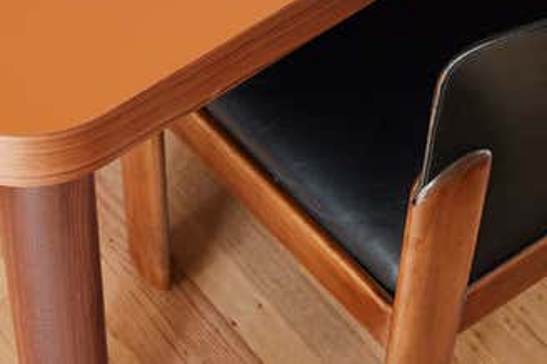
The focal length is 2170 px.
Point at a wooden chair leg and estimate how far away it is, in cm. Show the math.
Pixel: (147, 209)
Edges: (144, 142), (157, 288)
Size in pixels = sqrt((157 - 144)**2 + (288 - 142)**2) = 147 px
Real size ~ 15.6 cm
Distance = focal length * real size / size in pixels = 2170 * 15.6 / 147 = 230.3 cm
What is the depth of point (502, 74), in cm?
164.3
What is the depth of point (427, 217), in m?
1.74
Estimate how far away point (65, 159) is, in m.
1.61
